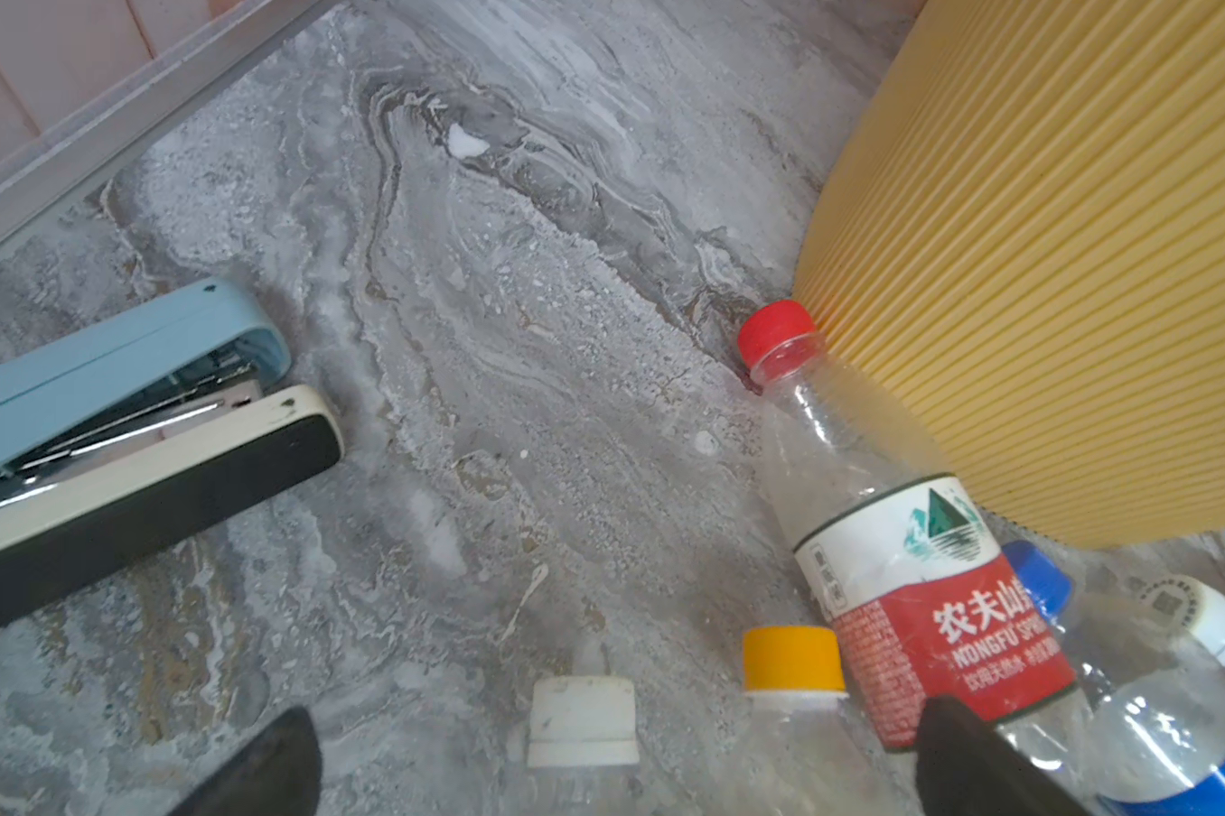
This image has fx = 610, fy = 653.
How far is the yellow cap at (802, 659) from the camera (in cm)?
18.4
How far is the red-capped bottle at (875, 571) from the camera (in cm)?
19.3
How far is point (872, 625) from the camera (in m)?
0.192
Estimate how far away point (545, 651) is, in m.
0.212
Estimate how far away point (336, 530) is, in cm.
21.4
